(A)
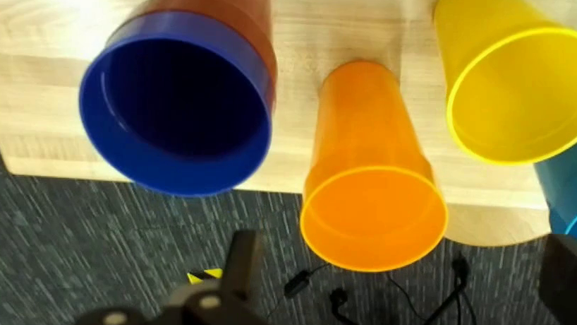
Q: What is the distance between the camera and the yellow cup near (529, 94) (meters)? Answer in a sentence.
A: The distance from the camera to the yellow cup near (529, 94) comes out to 0.330 metres.
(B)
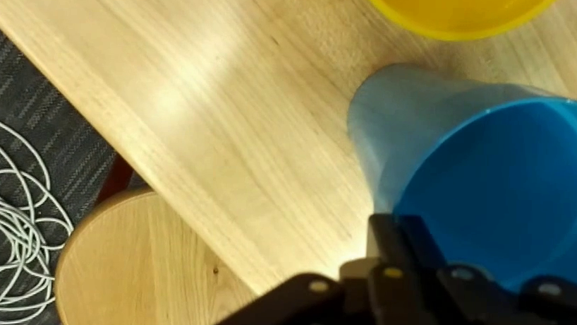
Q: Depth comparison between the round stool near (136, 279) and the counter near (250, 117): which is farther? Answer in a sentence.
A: Between the counter near (250, 117) and the round stool near (136, 279), the one that lies farther from the camera is the round stool.
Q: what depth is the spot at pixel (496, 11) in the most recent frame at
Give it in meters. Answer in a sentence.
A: From where the picture was taken, the spot at pixel (496, 11) in the most recent frame is about 0.180 metres away.
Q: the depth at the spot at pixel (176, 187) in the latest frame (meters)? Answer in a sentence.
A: Looking through the camera, the spot at pixel (176, 187) in the latest frame is about 0.320 metres away.
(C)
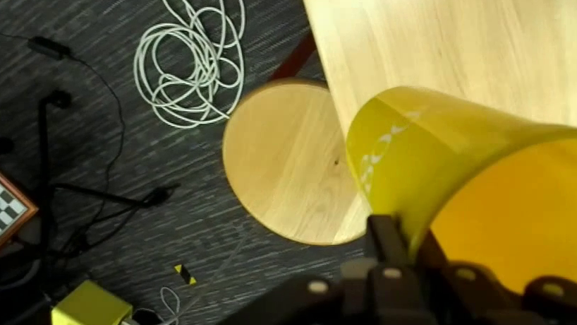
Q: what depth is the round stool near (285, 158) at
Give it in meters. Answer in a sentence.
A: Relative to the camera, the round stool near (285, 158) sits at a depth of 0.950 metres.
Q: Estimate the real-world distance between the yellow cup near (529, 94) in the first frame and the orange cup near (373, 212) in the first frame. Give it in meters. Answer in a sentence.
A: The actual distance between the yellow cup near (529, 94) in the first frame and the orange cup near (373, 212) in the first frame is close to 0.126 metres.
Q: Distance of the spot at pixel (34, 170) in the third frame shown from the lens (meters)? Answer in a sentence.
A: Measured from the camera, the spot at pixel (34, 170) in the third frame shown is 2.215 metres away.
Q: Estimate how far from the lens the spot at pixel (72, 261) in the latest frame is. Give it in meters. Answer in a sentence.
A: The estimated depth of the spot at pixel (72, 261) in the latest frame from the camera is 2.403 metres.
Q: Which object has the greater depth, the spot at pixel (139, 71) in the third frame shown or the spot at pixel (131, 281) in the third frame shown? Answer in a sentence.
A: Of the spot at pixel (139, 71) in the third frame shown and the spot at pixel (131, 281) in the third frame shown, the camera is farther from the spot at pixel (131, 281) in the third frame shown.
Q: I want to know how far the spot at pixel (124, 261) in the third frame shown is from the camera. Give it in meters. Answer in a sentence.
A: Relative to the camera, the spot at pixel (124, 261) in the third frame shown sits at a depth of 2.279 metres.
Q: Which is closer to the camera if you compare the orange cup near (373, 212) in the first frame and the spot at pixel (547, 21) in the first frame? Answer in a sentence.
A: Comparing the orange cup near (373, 212) in the first frame with the spot at pixel (547, 21) in the first frame, the nearer to the camera is the spot at pixel (547, 21) in the first frame.
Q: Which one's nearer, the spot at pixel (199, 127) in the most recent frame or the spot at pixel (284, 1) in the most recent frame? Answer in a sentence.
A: Comparing the spot at pixel (199, 127) in the most recent frame with the spot at pixel (284, 1) in the most recent frame, the nearer to the camera is the spot at pixel (284, 1) in the most recent frame.
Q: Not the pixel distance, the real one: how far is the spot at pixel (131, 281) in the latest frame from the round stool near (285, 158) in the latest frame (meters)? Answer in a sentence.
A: Measured in 3D, the distance from the spot at pixel (131, 281) in the latest frame to the round stool near (285, 158) in the latest frame is 1.633 metres.
